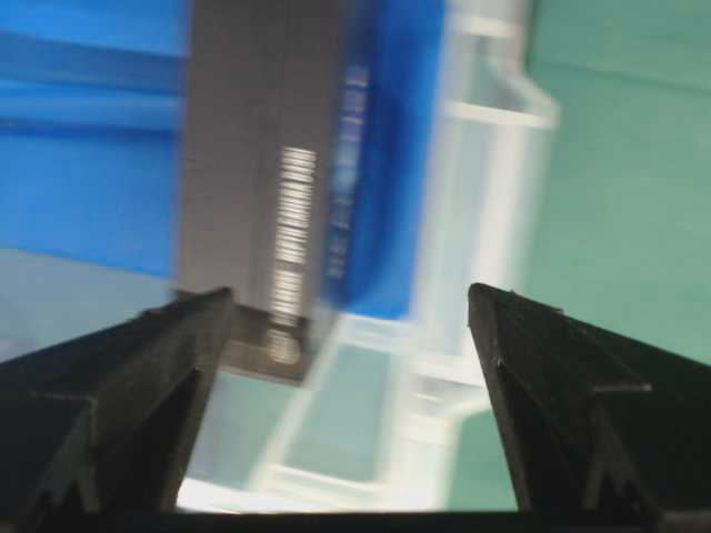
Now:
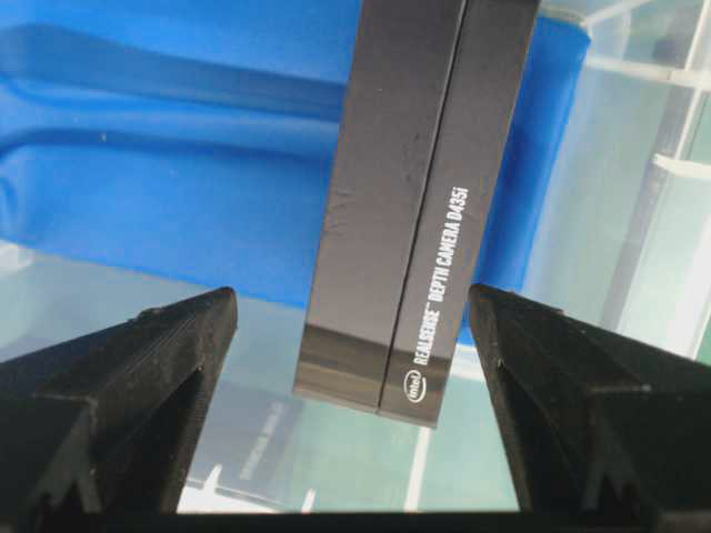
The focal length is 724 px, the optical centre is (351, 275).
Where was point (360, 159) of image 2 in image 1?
[206, 127]
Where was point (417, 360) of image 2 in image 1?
[278, 320]
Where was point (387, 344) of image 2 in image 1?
[246, 306]
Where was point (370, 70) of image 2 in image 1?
[208, 40]
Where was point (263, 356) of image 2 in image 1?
hidden
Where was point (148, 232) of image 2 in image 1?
[53, 218]
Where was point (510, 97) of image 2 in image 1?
[339, 59]
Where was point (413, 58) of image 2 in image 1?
[246, 26]
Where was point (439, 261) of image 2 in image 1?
[289, 222]
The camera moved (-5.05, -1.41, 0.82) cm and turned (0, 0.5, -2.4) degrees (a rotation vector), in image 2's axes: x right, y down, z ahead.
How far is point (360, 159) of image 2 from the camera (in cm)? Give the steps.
Same point in image 1: (206, 127)
Lens distortion: small
Corrected for the turn = (206, 127) rotated by (0, -0.5, 2.4) degrees = (206, 121)
Disparity in x = 206 − 360 = -154 px
Pixels from centre = 206 − 351 = -145 px
Depth = (focal length × move right − pixels from centre × move ahead) ÷ disparity = (724 × (-5.05) − (-145) × 0.82) ÷ (-154) = (-3656.2 − (-118.9)) ÷ (-154) = -3537.3 ÷ (-154) = 23.0 cm
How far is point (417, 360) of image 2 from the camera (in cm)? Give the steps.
Same point in image 1: (278, 320)
Lens distortion: small
Corrected for the turn = (278, 320) rotated by (0, -0.5, 2.4) degrees = (270, 317)
Disparity in x = 270 − 417 = -147 px
Pixels from centre = 270 − 351 = -81 px
Depth = (focal length × move right − pixels from centre × move ahead) ÷ disparity = (724 × (-5.05) − (-81) × 0.82) ÷ (-147) = (-3656.2 − (-66.42)) ÷ (-147) = -3589.78 ÷ (-147) = 24.4 cm
